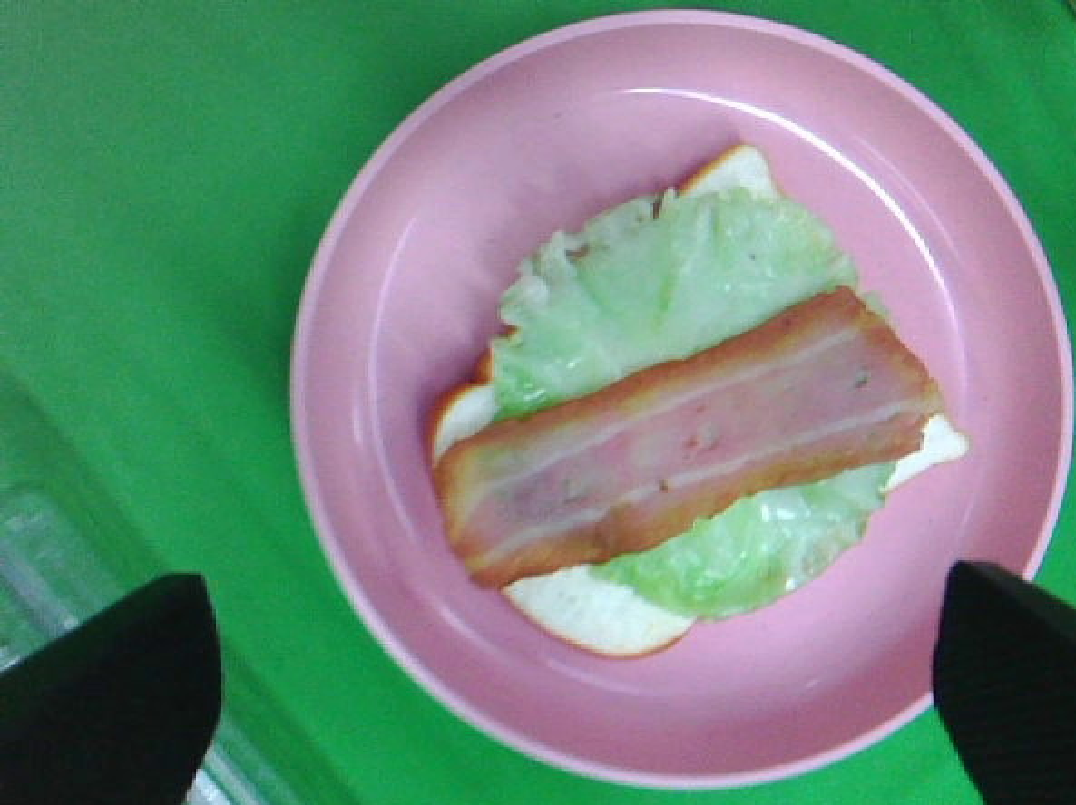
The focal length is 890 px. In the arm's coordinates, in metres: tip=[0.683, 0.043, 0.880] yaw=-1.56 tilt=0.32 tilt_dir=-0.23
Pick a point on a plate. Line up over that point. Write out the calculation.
Plate: at (594, 113)
Where the gripper would land: (534, 492)
Error right in the image ≈ 0.016 m
Error up in the image ≈ 0.103 m
Image right, in the arm's axes = (cos(yaw), sin(yaw)) = (cos(-1.56), sin(-1.56)) = (0.011, -1.000)
Image up, in the arm's axes = (-sin(yaw), cos(yaw)) = (1.000, 0.011)
Move = error right × image right + error up × image up = 0.016 × (0.011, -1.000) + 0.103 × (1.000, 0.011) = (0.103, -0.015) m
Target = tip + move = (0.683, 0.043) + (0.103, -0.015) = (0.786, 0.028) m
Length of the move = √(0.103² + (-0.015)²) = 0.104 m
Already lined up (within 0.02 m)? 0.104 ≥ 0.02, so no
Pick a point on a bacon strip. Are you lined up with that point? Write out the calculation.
Bacon strip: at (817, 394)
Where the gripper would land: (534, 492)
Error right in the image ≈ 0.075 m
Error up in the image ≈ 0.027 m
Image right, in the arm's axes = (cos(yaw), sin(yaw)) = (cos(-1.56), sin(-1.56)) = (0.011, -1.000)
Image up, in the arm's axes = (-sin(yaw), cos(yaw)) = (1.000, 0.011)
Move = error right × image right + error up × image up = 0.075 × (0.011, -1.000) + 0.027 × (1.000, 0.011) = (0.028, -0.075) m
Target = tip + move = (0.683, 0.043) + (0.028, -0.075) = (0.711, -0.032) m
Length of the move = √(0.028² + (-0.075)²) = 0.080 m
Lined up (within 0.02 m)? 0.080 ≥ 0.02, so no
